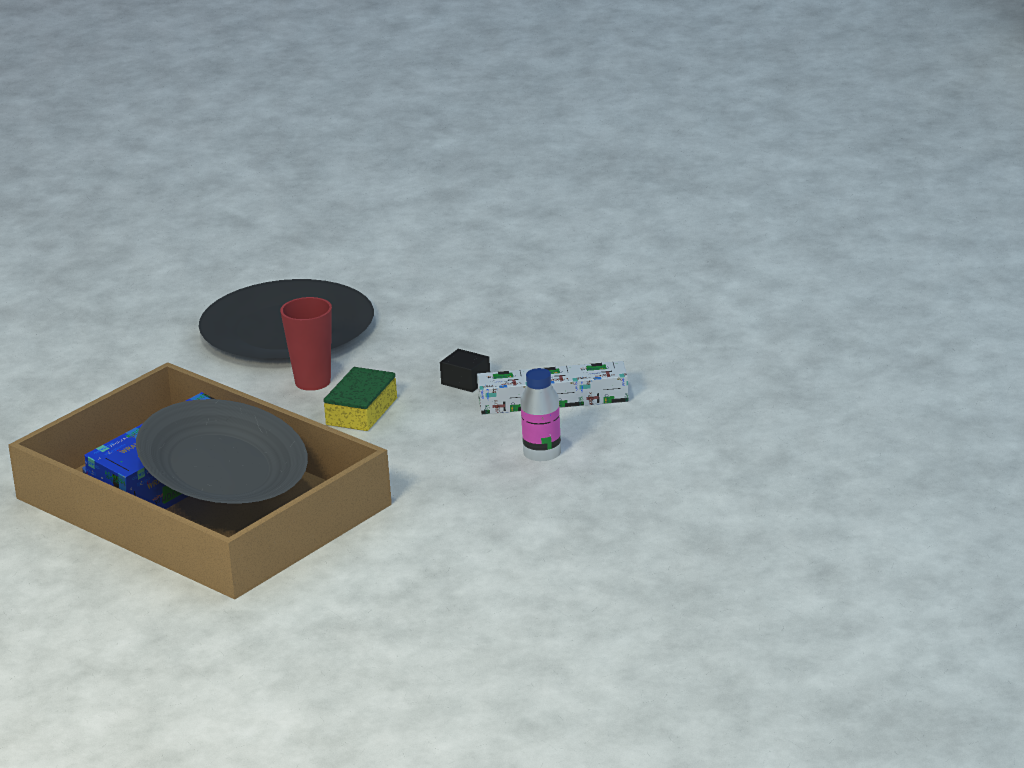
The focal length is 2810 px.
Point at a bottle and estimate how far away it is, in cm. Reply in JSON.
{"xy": [540, 417], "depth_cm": 338.8}
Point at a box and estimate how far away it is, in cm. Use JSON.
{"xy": [564, 382], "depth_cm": 351.7}
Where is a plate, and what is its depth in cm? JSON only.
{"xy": [260, 320], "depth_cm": 378.3}
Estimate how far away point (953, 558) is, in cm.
317.6
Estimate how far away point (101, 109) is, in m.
4.48
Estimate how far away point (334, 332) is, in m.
3.74
